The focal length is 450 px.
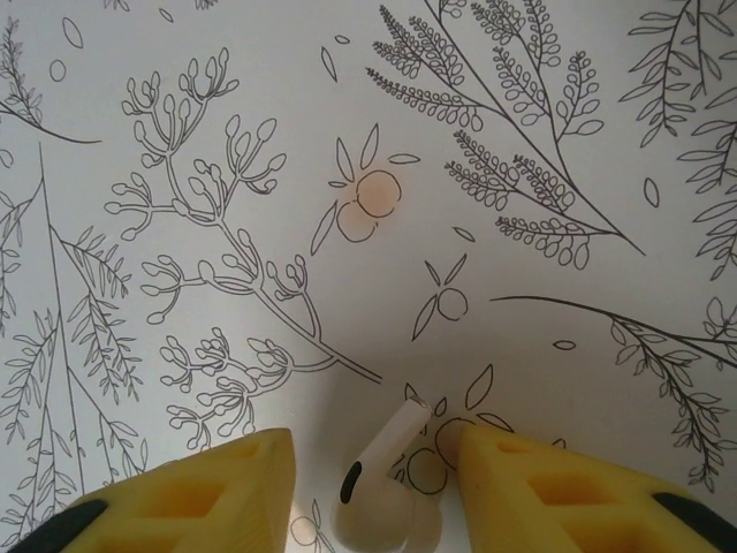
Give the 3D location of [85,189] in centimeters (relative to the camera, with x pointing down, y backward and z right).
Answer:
(-2.4, -12.4, -8.0)

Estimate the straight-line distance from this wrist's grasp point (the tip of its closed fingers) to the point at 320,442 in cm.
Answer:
1.7

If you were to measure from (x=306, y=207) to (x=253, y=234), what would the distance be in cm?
1.5

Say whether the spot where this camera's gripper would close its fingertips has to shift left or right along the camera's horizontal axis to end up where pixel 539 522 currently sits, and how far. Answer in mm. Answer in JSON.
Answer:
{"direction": "right", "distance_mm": 20}

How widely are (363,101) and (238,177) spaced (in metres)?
0.036

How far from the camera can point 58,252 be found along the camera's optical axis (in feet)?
0.414

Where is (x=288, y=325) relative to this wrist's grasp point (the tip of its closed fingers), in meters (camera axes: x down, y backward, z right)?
(-0.024, -0.013, -0.021)

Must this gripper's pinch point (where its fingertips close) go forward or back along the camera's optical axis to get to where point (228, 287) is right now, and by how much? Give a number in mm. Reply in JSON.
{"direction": "forward", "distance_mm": 18}

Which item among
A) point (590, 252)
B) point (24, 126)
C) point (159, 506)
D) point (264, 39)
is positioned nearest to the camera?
point (159, 506)

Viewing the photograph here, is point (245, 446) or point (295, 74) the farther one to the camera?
point (295, 74)

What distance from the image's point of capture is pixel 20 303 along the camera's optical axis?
13.0 cm

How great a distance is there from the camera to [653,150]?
3.40 inches

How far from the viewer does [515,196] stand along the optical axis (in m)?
0.093

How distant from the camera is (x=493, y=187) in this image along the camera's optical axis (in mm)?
94

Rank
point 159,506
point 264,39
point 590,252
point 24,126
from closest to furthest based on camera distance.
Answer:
point 159,506, point 590,252, point 264,39, point 24,126

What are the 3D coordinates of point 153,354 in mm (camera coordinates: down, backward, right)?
(20, -117, -57)

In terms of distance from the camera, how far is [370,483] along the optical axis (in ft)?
0.291

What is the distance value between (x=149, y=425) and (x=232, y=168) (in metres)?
0.070

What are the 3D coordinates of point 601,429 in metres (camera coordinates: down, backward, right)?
(0.030, -0.088, 0.045)

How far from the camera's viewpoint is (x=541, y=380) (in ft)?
0.299

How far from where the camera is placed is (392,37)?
0.101 metres

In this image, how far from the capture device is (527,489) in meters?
0.065

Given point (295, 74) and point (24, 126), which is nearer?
point (295, 74)

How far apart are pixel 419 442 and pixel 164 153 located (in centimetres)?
9.6

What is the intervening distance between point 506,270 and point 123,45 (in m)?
0.117

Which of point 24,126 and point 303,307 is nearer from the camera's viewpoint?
point 303,307

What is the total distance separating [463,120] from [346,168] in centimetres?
2.8
